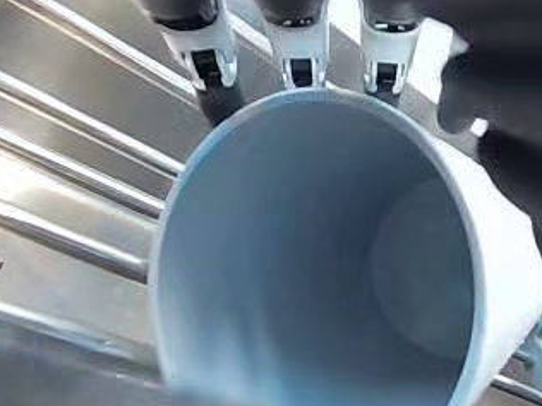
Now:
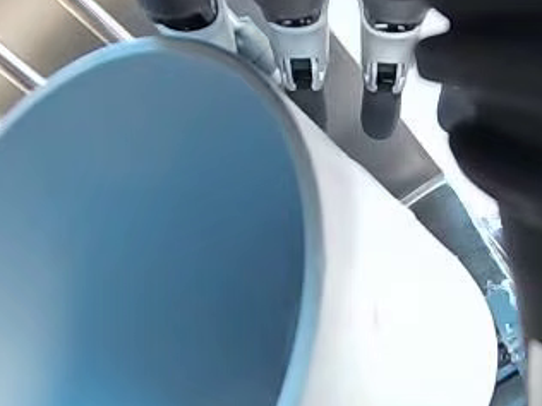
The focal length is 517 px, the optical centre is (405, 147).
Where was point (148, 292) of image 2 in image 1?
[458, 276]
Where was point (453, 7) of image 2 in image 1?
on the gripper
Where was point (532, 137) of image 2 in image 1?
on the gripper
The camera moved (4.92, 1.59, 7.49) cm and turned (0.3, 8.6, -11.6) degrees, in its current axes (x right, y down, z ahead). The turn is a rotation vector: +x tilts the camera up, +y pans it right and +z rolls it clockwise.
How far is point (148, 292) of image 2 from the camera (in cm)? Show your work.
In image 1: (458, 276)
Lens distortion: small
Without the rotation = (458, 276) rotated by (-0.3, -8.6, 11.6) degrees = (353, 279)
Disparity in x = 353 - 148 = 205 px
Pixels from centre = 353 - 405 = -52 px
Depth = (focal length * move right - pixels from centre * move ahead) / disparity = (517 * 4.92 - (-52) * 7.49) / 205 = (2543.64 - (-389.48)) / 205 = 2933.12 / 205 = 14.3 cm
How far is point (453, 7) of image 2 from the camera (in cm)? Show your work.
In image 1: it moves with the camera, so can't triangulate
Depth ~ 6.7 cm
